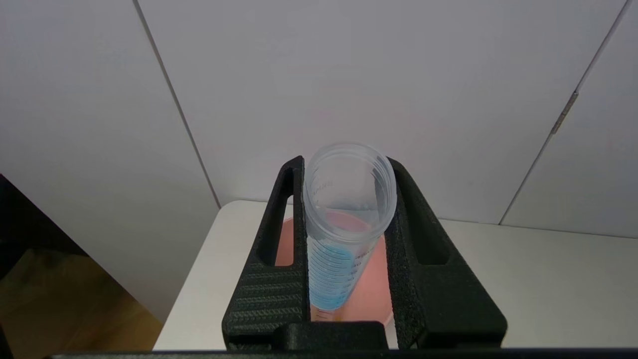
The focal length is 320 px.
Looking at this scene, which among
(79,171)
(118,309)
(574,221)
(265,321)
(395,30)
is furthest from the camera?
(118,309)

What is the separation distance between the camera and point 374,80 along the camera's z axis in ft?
1.011

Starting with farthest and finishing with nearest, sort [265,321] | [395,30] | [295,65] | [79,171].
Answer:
[79,171]
[295,65]
[395,30]
[265,321]

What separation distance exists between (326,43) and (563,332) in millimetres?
380

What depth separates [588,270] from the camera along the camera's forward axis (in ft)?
1.236

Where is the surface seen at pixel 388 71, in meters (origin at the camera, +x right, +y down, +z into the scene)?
(0.067, -0.098, 0.299)

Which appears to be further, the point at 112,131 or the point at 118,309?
the point at 118,309

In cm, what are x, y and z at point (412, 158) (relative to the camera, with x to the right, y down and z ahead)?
(11.1, -2.2, 37.0)

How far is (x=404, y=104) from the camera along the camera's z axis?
322 millimetres

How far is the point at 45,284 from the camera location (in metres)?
1.311

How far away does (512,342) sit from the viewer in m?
0.330

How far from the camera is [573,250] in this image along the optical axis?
39.6cm

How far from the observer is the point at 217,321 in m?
0.366

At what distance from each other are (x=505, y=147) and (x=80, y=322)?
148.4 centimetres

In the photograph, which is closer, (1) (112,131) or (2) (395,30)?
(2) (395,30)

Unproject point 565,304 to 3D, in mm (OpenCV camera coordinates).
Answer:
(277, 141, 353)

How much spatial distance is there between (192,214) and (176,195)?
0.160 feet

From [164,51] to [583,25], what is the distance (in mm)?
366

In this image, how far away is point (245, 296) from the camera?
72 mm

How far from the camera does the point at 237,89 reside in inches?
13.42

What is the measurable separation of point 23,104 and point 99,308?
1.100 m

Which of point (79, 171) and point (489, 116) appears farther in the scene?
point (79, 171)

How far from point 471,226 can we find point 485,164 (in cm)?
10.7
